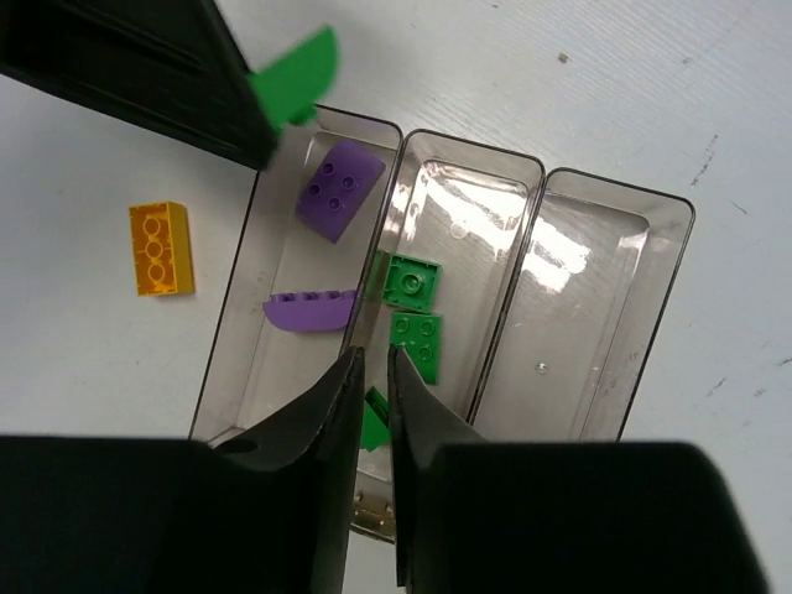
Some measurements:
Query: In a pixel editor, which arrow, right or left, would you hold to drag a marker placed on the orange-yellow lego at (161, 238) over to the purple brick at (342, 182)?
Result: right
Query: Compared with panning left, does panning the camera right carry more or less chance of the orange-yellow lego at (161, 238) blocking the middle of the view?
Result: less
